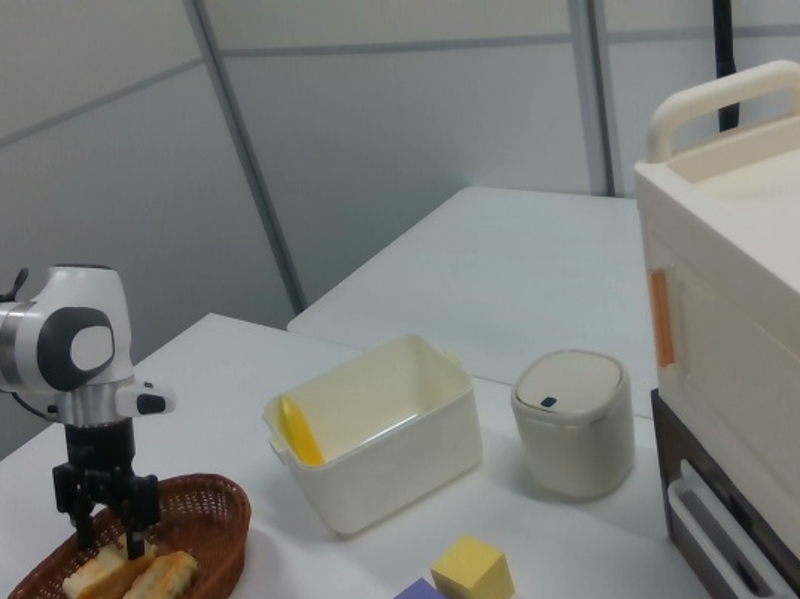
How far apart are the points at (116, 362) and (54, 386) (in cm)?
10.7
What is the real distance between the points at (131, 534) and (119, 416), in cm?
14.6
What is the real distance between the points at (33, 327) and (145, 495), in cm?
24.6
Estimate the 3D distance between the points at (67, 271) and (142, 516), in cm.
29.4
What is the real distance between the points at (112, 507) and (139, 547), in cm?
5.9
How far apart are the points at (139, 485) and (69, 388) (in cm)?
15.6
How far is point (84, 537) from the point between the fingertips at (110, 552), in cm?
4.1
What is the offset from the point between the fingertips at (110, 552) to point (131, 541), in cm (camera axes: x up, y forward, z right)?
1.9, -3.1, 3.6
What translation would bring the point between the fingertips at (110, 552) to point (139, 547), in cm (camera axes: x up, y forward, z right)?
1.2, -2.9, 4.4
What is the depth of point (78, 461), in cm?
105.3
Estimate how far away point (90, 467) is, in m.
1.052
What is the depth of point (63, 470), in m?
1.111
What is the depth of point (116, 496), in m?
1.077
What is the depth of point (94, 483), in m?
1.087
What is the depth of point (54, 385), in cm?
94.3
